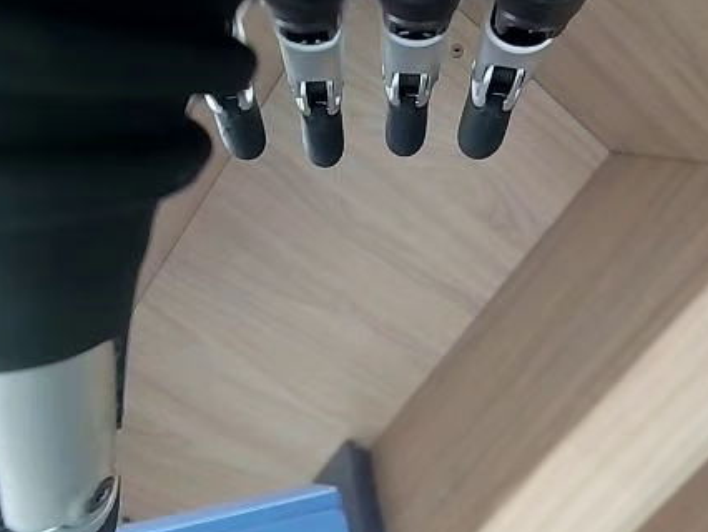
What's the range from the camera to point (x=193, y=59)?
0.062 m

Along the viewing direction, how far away is point (x=404, y=72)?
0.160 m

For the log: distance between point (x=404, y=72) and point (x=592, y=185)?
0.593 m

what depth is point (x=261, y=285) at
0.692 m

Which is the more distant of point (x=632, y=14) and point (x=162, y=338)?
point (x=162, y=338)

How far does point (x=261, y=285) sit from point (x=216, y=519)?
0.471 m

What's the depth to point (x=216, y=519)?
0.234 m

